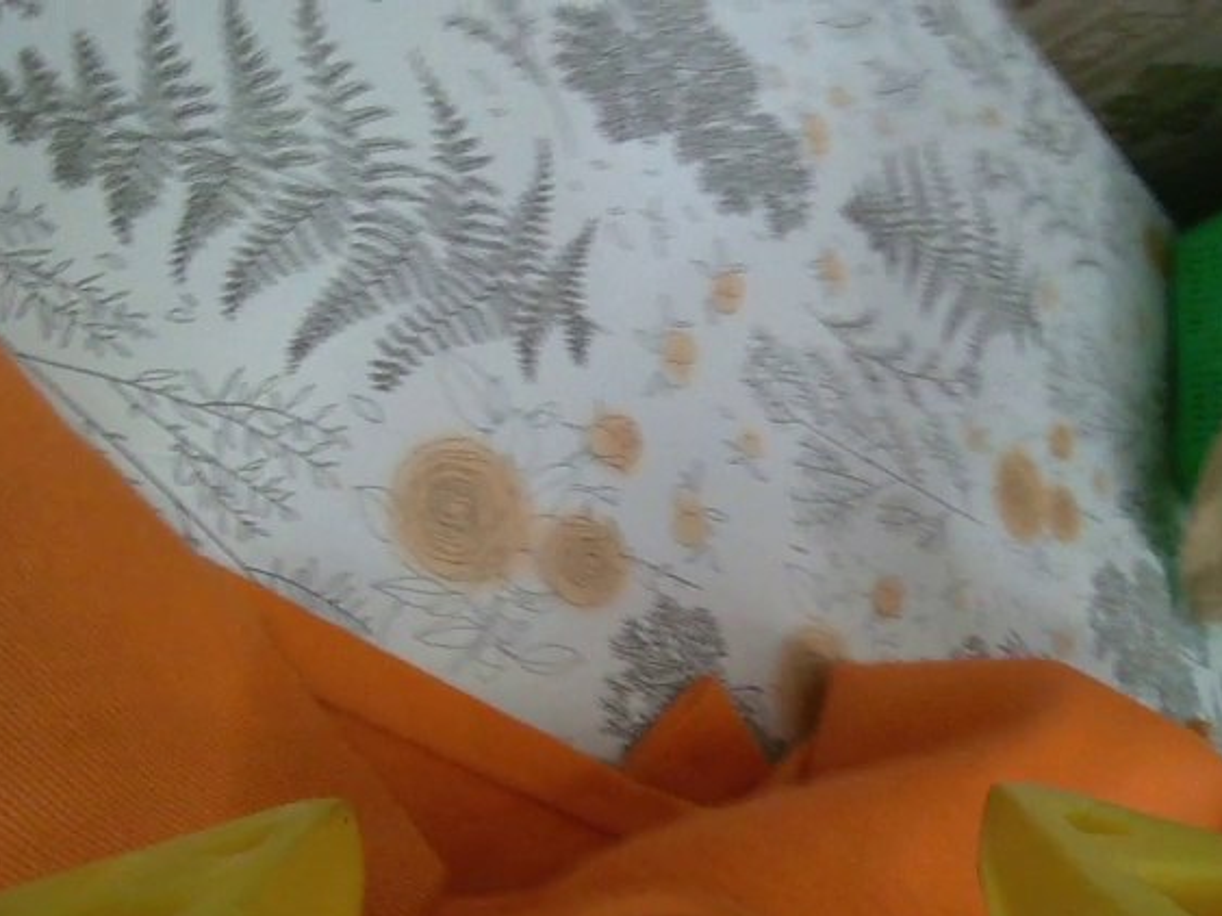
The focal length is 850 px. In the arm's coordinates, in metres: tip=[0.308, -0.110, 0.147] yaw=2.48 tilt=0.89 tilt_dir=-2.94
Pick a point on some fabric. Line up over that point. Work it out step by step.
Fabric: pixel (181, 684)
Where the gripper would land: (329, 760)
Offset right in the image: about -0.031 m
Offset up in the image: about 0.017 m
Image right, in the arm's axes = (cos(yaw), sin(yaw)) = (cos(2.48), sin(2.48)) = (-0.789, 0.614)
Image up, in the arm's axes = (-sin(yaw), cos(yaw)) = (-0.614, -0.789)
Move = offset right * image right + offset up * image up = -0.031 * (-0.789, 0.614) + 0.017 * (-0.614, -0.789) = (0.014, -0.032) m
New position = tip + move = (0.308, -0.110) + (0.014, -0.032) = (0.322, -0.142) m
Distance to move = sqrt(0.014^2 + (-0.032)^2) = 0.035 m
Already lined up (within 0.02 m)? 0.035 >= 0.02, so no
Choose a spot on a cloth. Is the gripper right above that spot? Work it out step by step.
Cloth: pixel (615, 352)
Where the gripper would land: (329, 760)
Offset right in the image: about 0.087 m
Offset up in the image: about 0.117 m
Image right, in the arm's axes = (cos(yaw), sin(yaw)) = (cos(2.48), sin(2.48)) = (-0.789, 0.614)
Image up, in the arm's axes = (-sin(yaw), cos(yaw)) = (-0.614, -0.789)
Move = offset right * image right + offset up * image up = 0.087 * (-0.789, 0.614) + 0.117 * (-0.614, -0.789) = (-0.140, -0.039) m
New position = tip + move = (0.308, -0.110) + (-0.140, -0.039) = (0.168, -0.149) m
Distance to move = sqrt((-0.140)^2 + (-0.039)^2) = 0.145 m
Lined up (within 0.02 m)? 0.145 >= 0.02, so no
